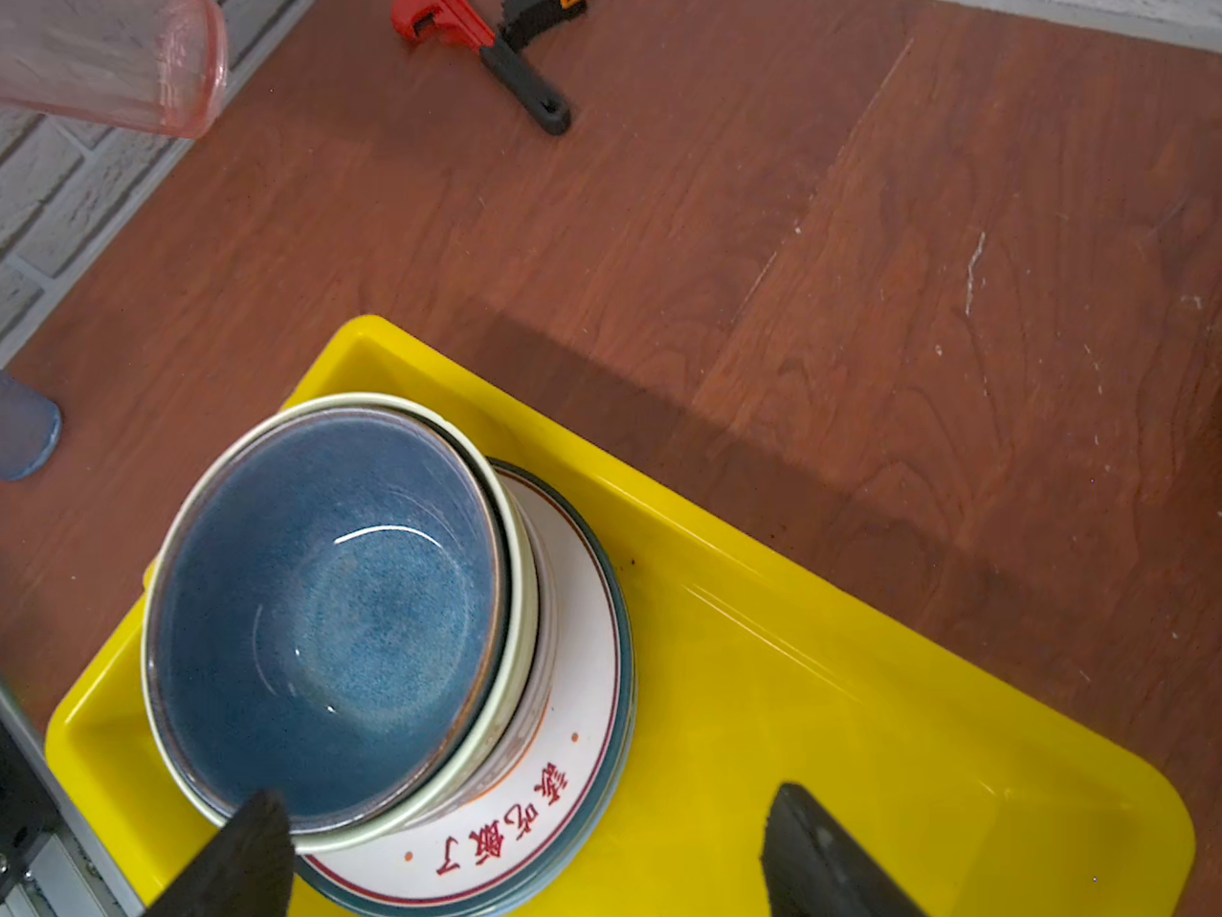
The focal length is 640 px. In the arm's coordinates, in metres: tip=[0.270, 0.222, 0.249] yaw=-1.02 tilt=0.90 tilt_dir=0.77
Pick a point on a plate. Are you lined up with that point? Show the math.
Plate: at (462, 865)
Going straight down, the gripper lands at: (650, 770)
Gap right in the picture ≈ -0.079 m
Gap up in the picture ≈ -0.033 m
Picture right, in the arm's axes = (cos(yaw), sin(yaw)) = (cos(-1.02), sin(-1.02)) = (0.523, -0.852)
Picture up, in the arm's axes = (-sin(yaw), cos(yaw)) = (0.852, 0.523)
Move = gap right * picture right + gap up * picture up = -0.079 * (0.523, -0.852) + (-0.033) * (0.852, 0.523) = (-0.069, 0.050) m
New position = tip + move = (0.270, 0.222) + (-0.069, 0.050) = (0.201, 0.272) m
Length of the move = sqrt((-0.069)^2 + 0.050^2) = 0.085 m
Lined up (within 0.02 m)? 0.085 >= 0.02, so no
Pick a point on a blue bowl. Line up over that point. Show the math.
Blue bowl: at (328, 618)
Going straight down, the gripper lands at: (650, 770)
Gap right in the picture ≈ -0.131 m
Gap up in the picture ≈ 0.060 m
Picture right, in the arm's axes = (cos(yaw), sin(yaw)) = (cos(-1.02), sin(-1.02)) = (0.523, -0.852)
Picture up, in the arm's axes = (-sin(yaw), cos(yaw)) = (0.852, 0.523)
Move = gap right * picture right + gap up * picture up = -0.131 * (0.523, -0.852) + 0.060 * (0.852, 0.523) = (-0.017, 0.143) m
New position = tip + move = (0.270, 0.222) + (-0.017, 0.143) = (0.253, 0.365) m
Length of the move = sqrt((-0.017)^2 + 0.143^2) = 0.144 m
Already lined up (within 0.02 m)? 0.144 >= 0.02, so no
